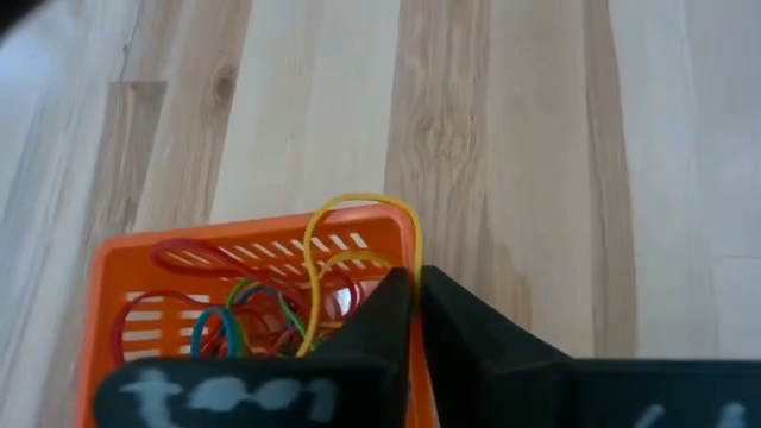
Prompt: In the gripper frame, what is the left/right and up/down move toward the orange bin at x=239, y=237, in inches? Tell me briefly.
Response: 2.2 inches left and 0.3 inches up should do it.

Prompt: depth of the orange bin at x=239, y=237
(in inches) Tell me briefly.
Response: Depth: 4.8 inches.

